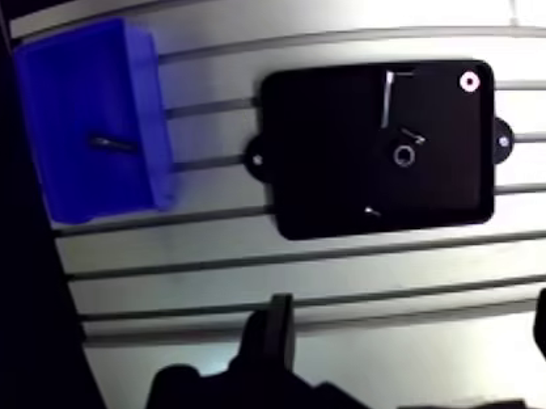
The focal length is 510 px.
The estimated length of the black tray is 247mm.
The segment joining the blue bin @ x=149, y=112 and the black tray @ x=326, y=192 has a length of 170mm.
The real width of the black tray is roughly 152mm.
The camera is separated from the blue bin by 380mm.
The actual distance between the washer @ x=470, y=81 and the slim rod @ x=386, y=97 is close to 77mm.
